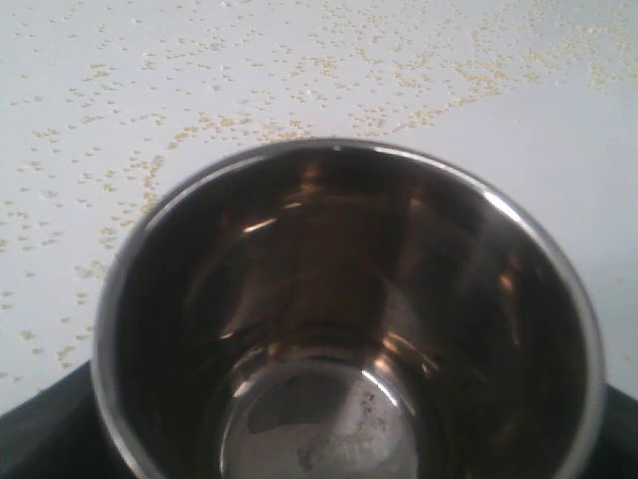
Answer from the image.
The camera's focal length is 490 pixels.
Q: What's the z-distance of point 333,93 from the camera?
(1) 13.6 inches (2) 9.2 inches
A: 2
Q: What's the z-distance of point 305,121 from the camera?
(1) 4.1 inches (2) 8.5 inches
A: 2
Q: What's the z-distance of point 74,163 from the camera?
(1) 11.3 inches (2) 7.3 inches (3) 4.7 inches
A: 2
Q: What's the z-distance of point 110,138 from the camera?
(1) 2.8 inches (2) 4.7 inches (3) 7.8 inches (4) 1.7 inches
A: 3
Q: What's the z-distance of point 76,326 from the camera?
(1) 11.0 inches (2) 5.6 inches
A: 2
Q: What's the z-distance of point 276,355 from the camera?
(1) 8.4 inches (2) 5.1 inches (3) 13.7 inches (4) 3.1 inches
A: 2
